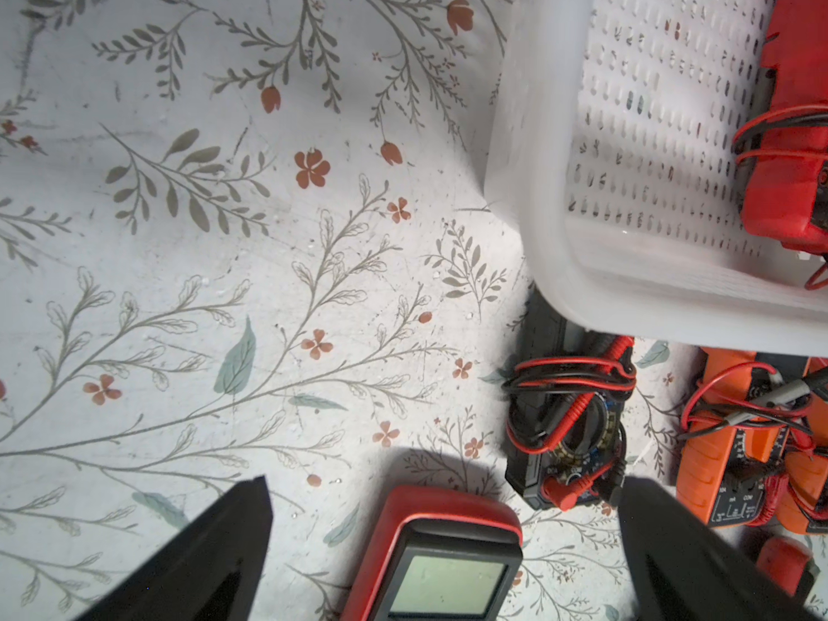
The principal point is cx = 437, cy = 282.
If the gripper had to move its fingertip point to the red multimeter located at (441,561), what x, y, z displacement in inches along the camera axes (x forward, y left, z up) would that be?
Answer: (4.0, -0.1, -3.3)
